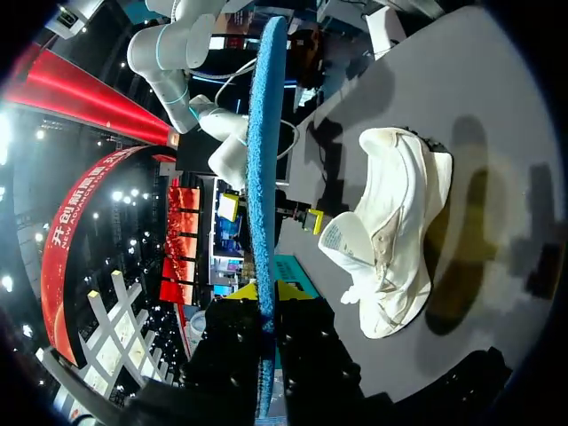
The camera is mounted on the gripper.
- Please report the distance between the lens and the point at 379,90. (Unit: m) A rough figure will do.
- 0.29 meters.
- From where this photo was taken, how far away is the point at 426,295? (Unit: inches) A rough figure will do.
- 7 inches.
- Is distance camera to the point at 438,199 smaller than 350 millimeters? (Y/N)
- Y.
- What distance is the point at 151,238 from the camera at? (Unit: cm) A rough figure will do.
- 600 centimeters.
